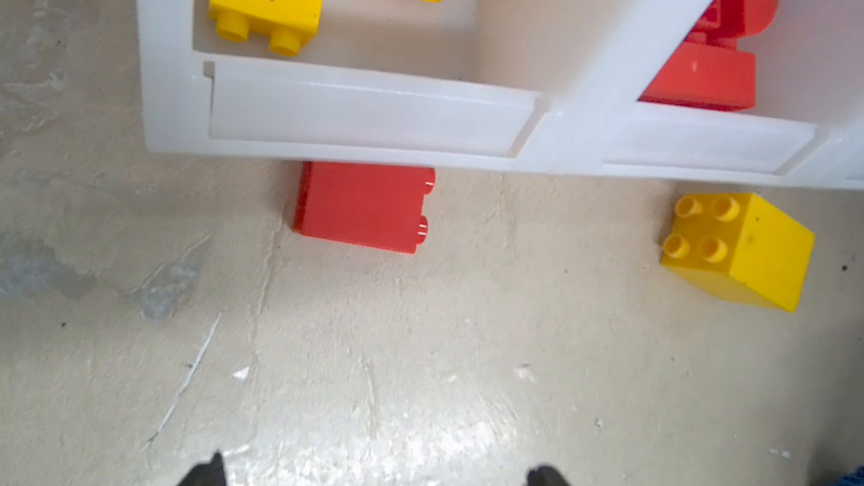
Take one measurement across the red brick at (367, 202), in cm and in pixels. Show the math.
Physical size ≈ 3.9 cm
Endpoints: (299, 192), (422, 211)
Size in the image = √((422 − 299)² + (211 − 192)²) = 124 px
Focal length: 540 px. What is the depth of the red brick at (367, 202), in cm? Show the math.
Depth = focal length × physical size ÷ size in the image = 540 × 3.9 ÷ 124 = 17.0 cm
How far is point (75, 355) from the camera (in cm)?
15.2
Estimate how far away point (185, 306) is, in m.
0.162
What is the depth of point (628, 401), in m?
0.216
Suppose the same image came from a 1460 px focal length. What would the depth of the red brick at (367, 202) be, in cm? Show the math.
Depth = focal length × physical size ÷ size in the image = 1460 × 3.9 ÷ 124 = 45.9 cm
